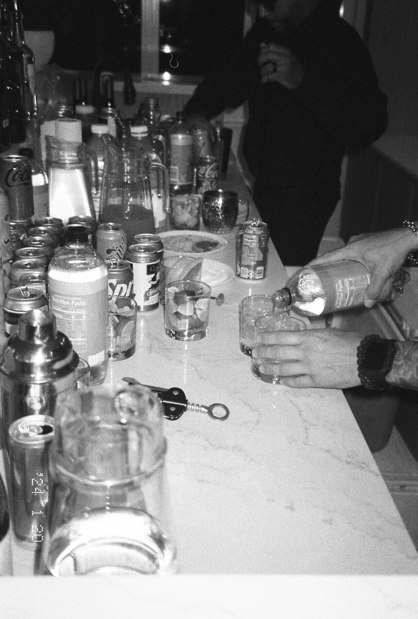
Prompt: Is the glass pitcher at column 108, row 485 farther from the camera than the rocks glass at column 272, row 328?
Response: No

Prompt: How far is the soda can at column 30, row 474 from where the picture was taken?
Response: 1075 millimetres

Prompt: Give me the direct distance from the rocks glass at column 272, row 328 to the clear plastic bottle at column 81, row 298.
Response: 412 millimetres

